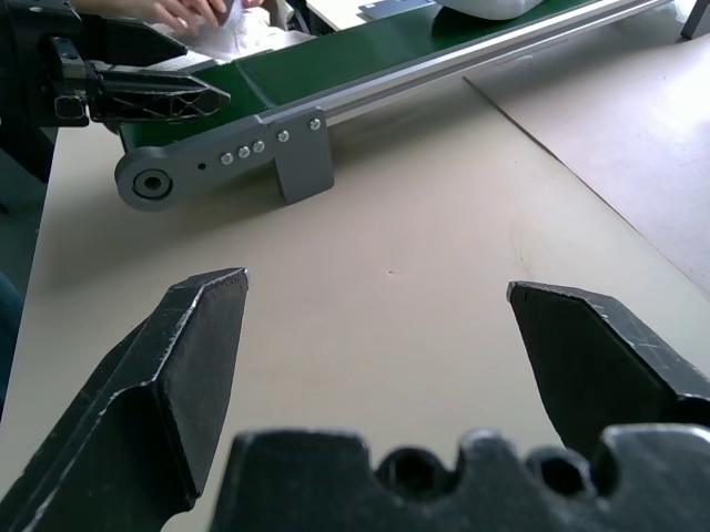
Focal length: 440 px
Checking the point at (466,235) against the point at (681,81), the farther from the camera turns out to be the point at (681,81).
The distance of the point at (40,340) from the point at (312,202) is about 20 centimetres.
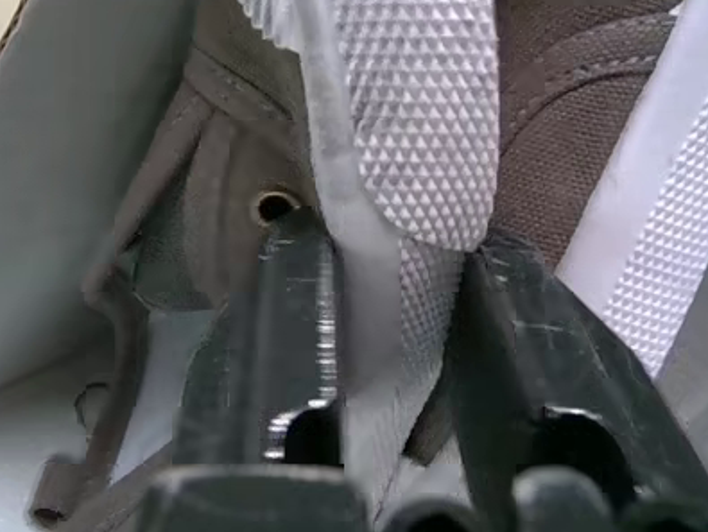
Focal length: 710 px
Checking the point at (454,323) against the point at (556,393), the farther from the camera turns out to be the point at (454,323).
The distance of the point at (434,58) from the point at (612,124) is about 3 centimetres.
